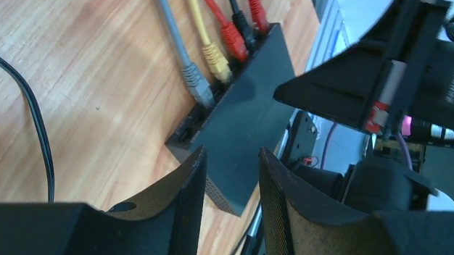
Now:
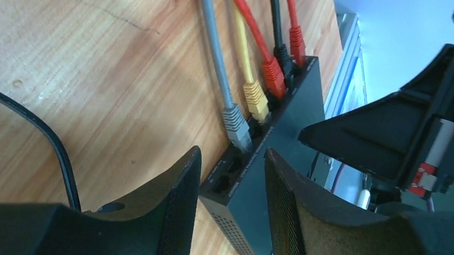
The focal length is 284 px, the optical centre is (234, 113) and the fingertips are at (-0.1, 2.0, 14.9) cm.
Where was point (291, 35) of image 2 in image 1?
[250, 3]
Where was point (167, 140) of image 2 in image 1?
[130, 93]
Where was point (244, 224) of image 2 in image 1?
[217, 178]
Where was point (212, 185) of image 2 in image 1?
[178, 136]
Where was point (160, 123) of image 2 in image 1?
[120, 77]
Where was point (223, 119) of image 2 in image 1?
[183, 76]
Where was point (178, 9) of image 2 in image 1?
out of view
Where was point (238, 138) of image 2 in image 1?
[198, 93]
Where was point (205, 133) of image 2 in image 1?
[169, 90]
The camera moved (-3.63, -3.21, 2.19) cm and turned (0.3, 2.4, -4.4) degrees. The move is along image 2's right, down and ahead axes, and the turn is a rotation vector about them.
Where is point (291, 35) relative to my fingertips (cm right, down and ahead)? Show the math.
Match in image 1: (250, 3)
Lens distortion: small
Without the rotation = (250, 3) rotated by (-0.3, -2.4, 4.4) degrees = (246, 6)
Disparity in x = 246 − 291 = -45 px
Pixels from centre = 246 − 234 = 12 px
Depth = (focal length × move right − pixels from centre × move ahead) / disparity = (284 × (-3.63) − 12 × 2.19) / (-45) = (-1030.92 − 26.28) / (-45) = -1057.2 / (-45) = 23.5 cm
Right of the camera = (x − centre x) × depth / focal length = (291 − 234) × 23.5 / 284 = 4.7 cm
Down from the camera = (y − centre y) × depth / focal length = (35 − 113) × 23.5 / 284 = -6.5 cm
From the fingertips = (right, down, depth) − fingertips = (4.7, -6.5, 23.5) − (-0.1, 2.0, 14.9) = (4.8, -8.5, 8.6) cm
Between the fingers? no
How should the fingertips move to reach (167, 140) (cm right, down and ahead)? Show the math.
Match in image 1: (130, 93)
Lens distortion: small
Without the rotation = (130, 93) rotated by (-0.3, -2.4, 4.4) degrees = (118, 86)
Disparity in y = 86 − 140 = -54 px
Pixels from centre = 86 − 113 = -27 px
Depth = (focal length × move down − pixels from centre × move ahead) / disparity = (284 × (-3.21) − (-27) × 2.19) / (-54) = (-911.64 − (-59.13)) / (-54) = -852.51 / (-54) = 15.8 cm
Right of the camera = (x − centre x) × depth / focal length = (167 − 234) × 15.8 / 284 = -3.7 cm
Down from the camera = (y − centre y) × depth / focal length = (140 − 113) × 15.8 / 284 = 1.5 cm
From the fingertips = (right, down, depth) − fingertips = (-3.7, 1.5, 15.8) − (-0.1, 2.0, 14.9) = (-3.6, -0.5, 0.9) cm
Between the fingers? maybe
